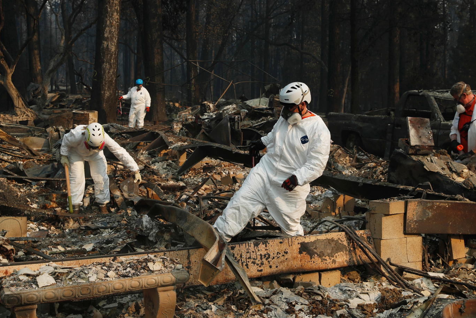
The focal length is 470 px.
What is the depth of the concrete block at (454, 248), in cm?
496.5
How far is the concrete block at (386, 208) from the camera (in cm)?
452.3
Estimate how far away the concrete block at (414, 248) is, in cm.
473.0
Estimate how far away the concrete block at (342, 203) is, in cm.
687.9
